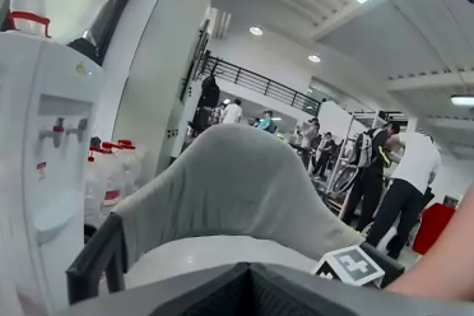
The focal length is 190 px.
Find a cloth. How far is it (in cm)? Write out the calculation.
Location: (236, 181)
Edges: (232, 125), (238, 234)
Apparent span = √((238 - 232)² + (234 - 125)²) = 109 px
Actual span ≈ 26.5 cm
Distance = focal length × actual span / apparent span = 190 × 26.5 / 109 = 46.2 cm
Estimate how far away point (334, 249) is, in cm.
41.6
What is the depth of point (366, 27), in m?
2.122
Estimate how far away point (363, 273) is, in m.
0.218
